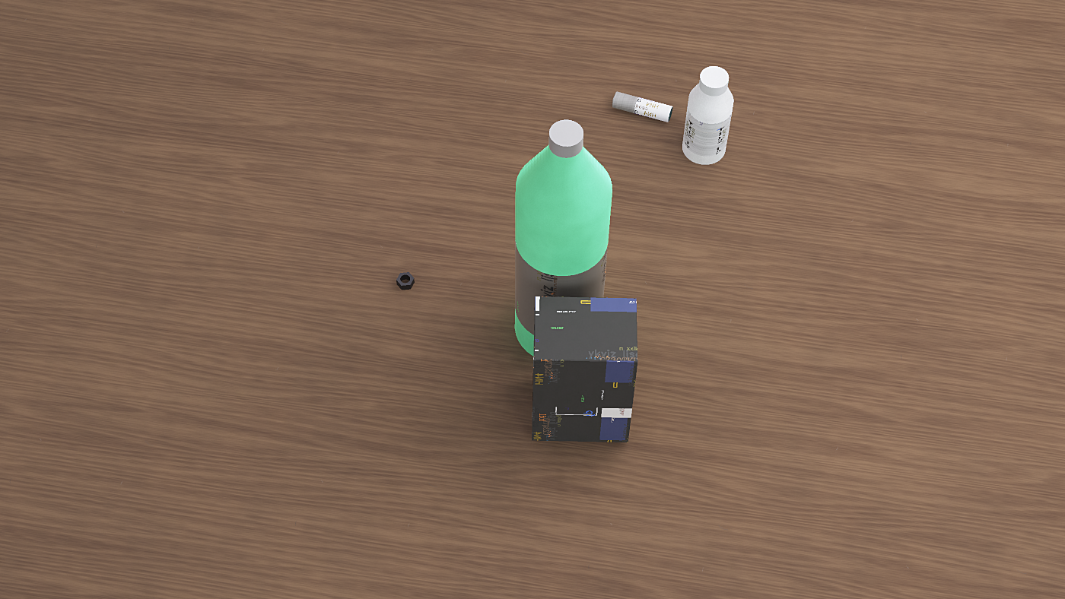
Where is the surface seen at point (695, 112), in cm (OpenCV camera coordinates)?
(17.2, -19.7, 180.7)

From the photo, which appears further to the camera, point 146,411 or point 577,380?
point 146,411

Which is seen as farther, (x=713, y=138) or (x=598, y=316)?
(x=713, y=138)

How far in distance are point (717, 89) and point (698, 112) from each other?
3.8cm

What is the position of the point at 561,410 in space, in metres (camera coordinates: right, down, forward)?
(0.027, 0.106, 1.626)

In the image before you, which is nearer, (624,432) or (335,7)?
(624,432)

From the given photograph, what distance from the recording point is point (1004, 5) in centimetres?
200.5

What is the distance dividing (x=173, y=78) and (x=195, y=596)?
0.634 meters

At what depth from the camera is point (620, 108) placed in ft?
6.238

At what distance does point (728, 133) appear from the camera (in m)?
1.851

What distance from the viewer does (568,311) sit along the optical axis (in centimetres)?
157.9

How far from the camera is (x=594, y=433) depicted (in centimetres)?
166.2

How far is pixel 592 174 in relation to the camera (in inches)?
60.02

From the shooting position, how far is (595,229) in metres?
1.553

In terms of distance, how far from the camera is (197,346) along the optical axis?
1.732m

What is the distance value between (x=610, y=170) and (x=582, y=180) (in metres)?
0.351

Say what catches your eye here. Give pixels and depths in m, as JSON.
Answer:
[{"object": "battery", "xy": [642, 106], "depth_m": 1.892}, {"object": "nut", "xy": [405, 277], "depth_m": 1.776}]

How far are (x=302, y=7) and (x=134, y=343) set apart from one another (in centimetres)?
48.1
